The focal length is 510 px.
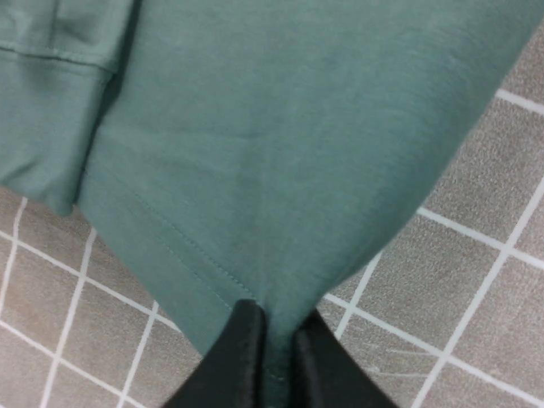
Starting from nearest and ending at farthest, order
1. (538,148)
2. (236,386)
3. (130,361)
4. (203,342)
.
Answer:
(236,386) < (538,148) < (203,342) < (130,361)

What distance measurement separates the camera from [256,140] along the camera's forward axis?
190mm

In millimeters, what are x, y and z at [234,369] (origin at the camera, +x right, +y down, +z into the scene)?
(-6, 27, 84)

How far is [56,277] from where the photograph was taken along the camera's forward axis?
0.250 metres

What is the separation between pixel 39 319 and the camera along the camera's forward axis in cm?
25.9

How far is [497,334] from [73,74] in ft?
0.635

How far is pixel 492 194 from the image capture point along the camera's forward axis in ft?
0.612

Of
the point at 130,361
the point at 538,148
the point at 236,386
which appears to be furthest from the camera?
the point at 130,361

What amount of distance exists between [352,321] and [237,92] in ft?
0.337

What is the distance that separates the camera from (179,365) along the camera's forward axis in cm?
23.9

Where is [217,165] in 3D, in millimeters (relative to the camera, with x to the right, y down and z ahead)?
(-21, -15, 197)

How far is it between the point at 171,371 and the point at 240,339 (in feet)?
0.532

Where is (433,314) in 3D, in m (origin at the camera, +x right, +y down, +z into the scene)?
(0.063, 0.043, 0.201)

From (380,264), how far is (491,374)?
0.059 metres

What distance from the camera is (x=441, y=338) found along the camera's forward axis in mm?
202

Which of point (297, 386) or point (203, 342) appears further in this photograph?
point (203, 342)

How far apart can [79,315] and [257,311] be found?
6.88 inches

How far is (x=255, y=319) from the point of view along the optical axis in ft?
0.334

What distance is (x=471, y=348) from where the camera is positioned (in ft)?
0.653

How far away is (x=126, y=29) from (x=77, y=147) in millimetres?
52

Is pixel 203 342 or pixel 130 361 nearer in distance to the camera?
pixel 203 342

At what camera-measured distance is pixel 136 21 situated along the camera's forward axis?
20.2 cm

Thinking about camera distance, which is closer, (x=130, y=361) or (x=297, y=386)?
(x=297, y=386)
